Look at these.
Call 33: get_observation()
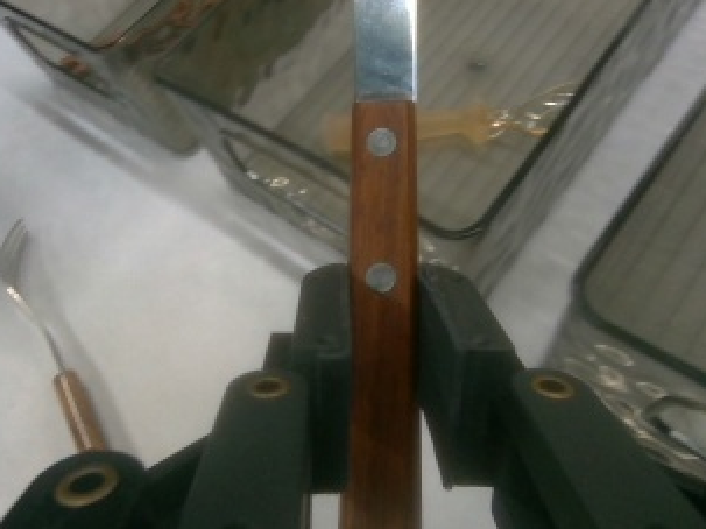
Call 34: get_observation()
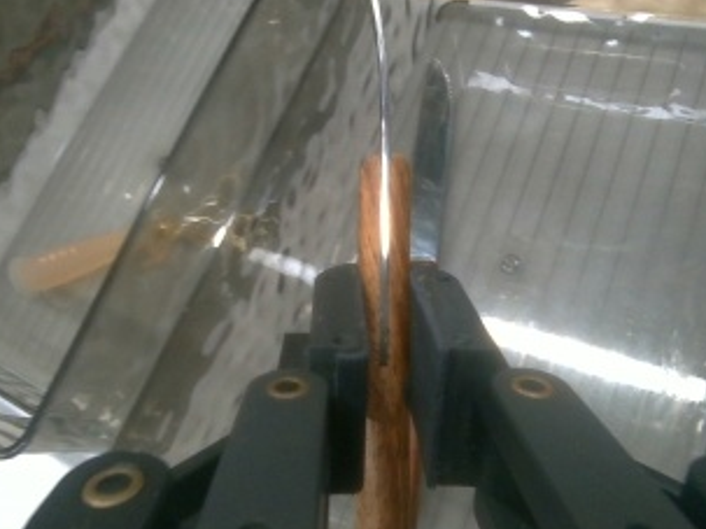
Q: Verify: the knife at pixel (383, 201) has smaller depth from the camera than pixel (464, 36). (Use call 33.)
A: yep
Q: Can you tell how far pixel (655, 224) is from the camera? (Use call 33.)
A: around 0.216 metres
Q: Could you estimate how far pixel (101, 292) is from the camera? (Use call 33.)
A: around 0.254 metres
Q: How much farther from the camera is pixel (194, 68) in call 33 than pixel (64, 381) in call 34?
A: 0.072 metres
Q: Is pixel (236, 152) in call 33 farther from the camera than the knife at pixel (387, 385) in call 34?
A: yep
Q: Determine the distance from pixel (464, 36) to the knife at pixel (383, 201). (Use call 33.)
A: around 0.237 metres
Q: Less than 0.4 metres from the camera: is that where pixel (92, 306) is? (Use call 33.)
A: yep
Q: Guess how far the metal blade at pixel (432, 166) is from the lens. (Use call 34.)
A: around 0.227 metres
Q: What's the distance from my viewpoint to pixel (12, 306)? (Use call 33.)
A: around 0.260 metres
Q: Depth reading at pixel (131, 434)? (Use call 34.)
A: around 0.189 metres
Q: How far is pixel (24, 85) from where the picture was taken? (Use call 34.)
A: around 0.277 metres
